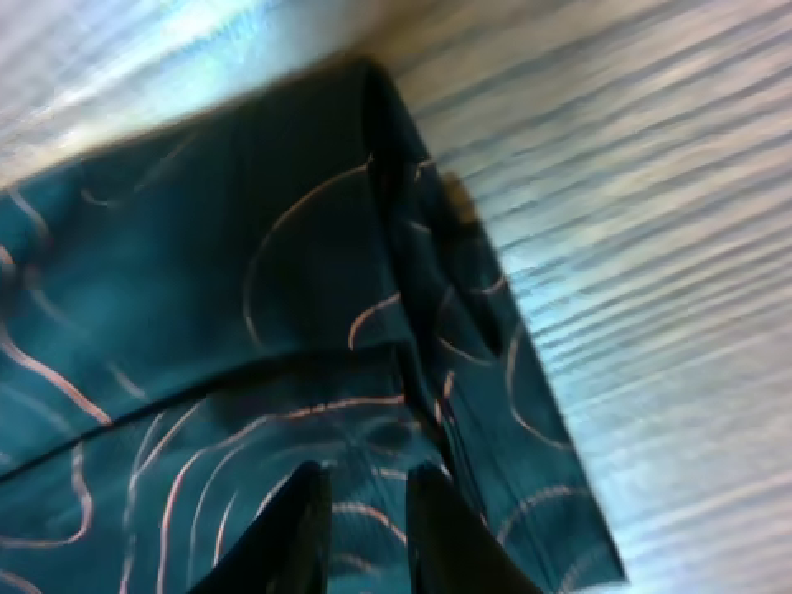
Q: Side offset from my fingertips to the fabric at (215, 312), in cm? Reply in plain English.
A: The side offset from the fingertips to the fabric at (215, 312) works out to 3.3 cm to the left.
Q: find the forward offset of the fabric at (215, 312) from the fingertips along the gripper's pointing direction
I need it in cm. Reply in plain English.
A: Only counting the approach direction, the fabric at (215, 312) is forward of the fingertip plane by 3.4 cm.
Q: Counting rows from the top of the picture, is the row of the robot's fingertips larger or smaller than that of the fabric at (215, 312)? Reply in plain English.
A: The row number is larger for the robot's fingertips.
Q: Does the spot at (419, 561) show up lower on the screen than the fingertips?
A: Yes.
